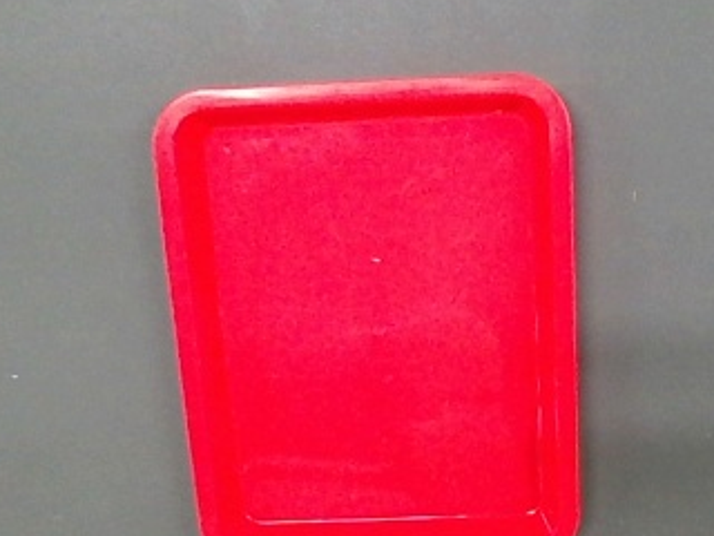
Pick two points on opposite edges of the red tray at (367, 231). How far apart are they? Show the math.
Real size ≈ 26.7 cm
Edge pixels: (177, 335), (573, 316)
Apparent size = √((573 - 177)² + (335 - 316)²) = 396 px
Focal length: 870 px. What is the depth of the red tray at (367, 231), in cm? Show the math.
Depth = focal length × real size / apparent size = 870 × 26.7 / 396 = 58.7 cm
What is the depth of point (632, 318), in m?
0.597
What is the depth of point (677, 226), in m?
0.584
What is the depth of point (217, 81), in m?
0.568
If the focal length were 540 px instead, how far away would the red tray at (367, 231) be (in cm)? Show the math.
Depth = focal length × real size / apparent size = 540 × 26.7 / 396 = 36.4 cm
